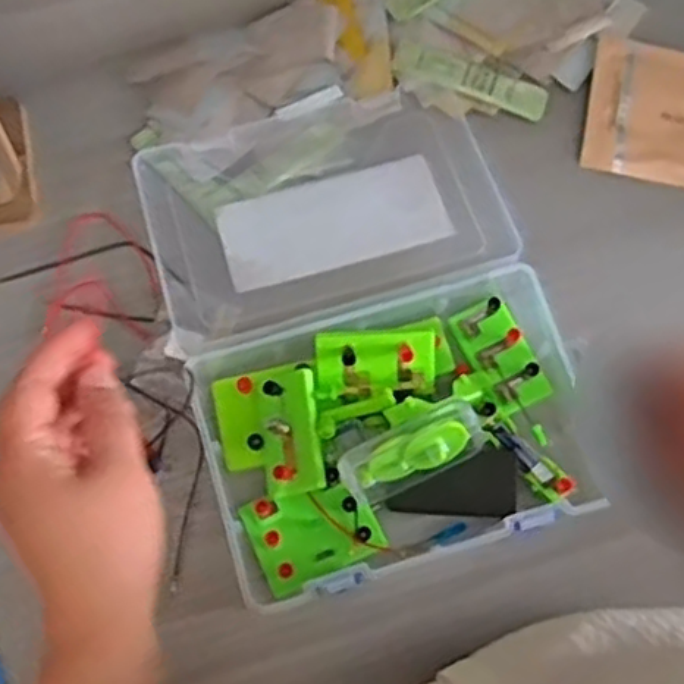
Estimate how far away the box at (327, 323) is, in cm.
57.2
